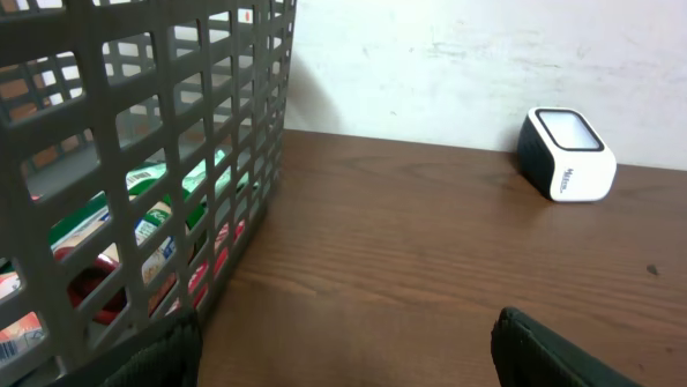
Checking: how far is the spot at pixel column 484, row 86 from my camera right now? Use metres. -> 0.565 metres
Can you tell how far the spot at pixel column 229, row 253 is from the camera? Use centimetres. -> 30.7 centimetres
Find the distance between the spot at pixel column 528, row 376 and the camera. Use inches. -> 3.1 inches
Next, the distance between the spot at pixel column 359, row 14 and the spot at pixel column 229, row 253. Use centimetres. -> 39.6 centimetres
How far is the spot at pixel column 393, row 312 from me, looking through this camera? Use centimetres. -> 31.0 centimetres
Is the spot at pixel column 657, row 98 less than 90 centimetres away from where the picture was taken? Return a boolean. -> true
